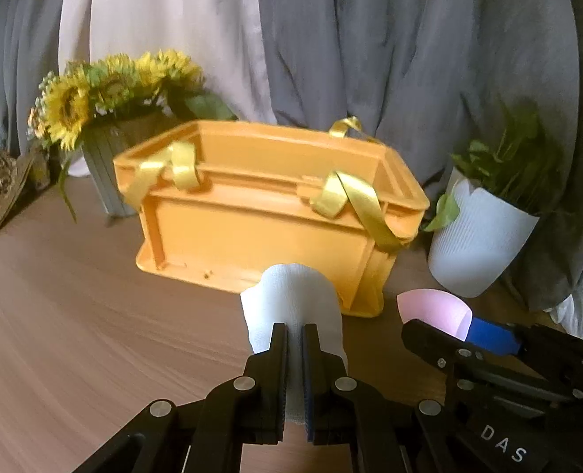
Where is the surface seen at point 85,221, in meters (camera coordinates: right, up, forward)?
(-0.358, 0.035, 0.374)

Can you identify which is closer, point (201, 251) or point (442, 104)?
point (201, 251)

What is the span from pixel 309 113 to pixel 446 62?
23.5 centimetres

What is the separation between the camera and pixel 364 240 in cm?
22.7

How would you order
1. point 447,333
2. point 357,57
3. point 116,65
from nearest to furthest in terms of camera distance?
point 447,333 → point 116,65 → point 357,57

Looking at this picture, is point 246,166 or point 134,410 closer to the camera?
point 134,410

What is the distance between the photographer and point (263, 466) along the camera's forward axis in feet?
0.475

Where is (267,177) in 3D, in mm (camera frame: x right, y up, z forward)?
(-18, 44, 200)

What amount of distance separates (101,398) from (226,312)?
155mm

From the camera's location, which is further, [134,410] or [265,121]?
[265,121]

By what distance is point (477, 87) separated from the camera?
32.0 centimetres

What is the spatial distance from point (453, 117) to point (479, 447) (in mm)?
420

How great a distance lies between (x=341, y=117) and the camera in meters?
0.405

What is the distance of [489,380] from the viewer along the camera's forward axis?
76mm

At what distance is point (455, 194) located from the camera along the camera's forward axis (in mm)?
286

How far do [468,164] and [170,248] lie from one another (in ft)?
1.126

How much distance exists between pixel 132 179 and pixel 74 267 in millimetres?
193

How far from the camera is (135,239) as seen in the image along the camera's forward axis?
34.8cm

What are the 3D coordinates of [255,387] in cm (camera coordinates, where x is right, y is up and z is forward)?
(-1.1, -4.3, 6.9)

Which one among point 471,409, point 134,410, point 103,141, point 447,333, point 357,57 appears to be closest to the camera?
point 471,409

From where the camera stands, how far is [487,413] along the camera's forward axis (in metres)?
0.058

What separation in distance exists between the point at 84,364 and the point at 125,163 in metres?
0.195

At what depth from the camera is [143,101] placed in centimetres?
31.4
